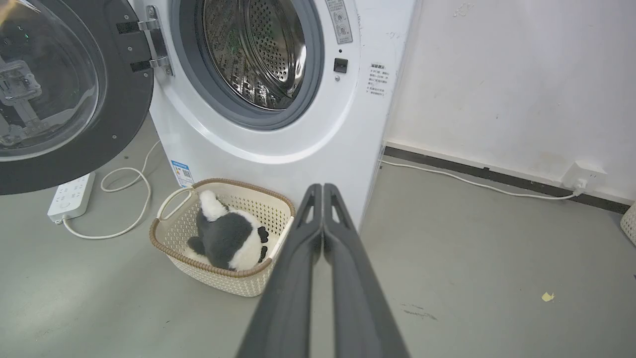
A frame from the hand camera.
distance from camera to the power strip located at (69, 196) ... 30 in
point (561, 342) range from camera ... 20 in
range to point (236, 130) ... 23 in
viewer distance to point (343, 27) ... 15 in
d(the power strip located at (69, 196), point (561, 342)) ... 55 in
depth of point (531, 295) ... 23 in
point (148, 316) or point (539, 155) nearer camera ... Point (148, 316)
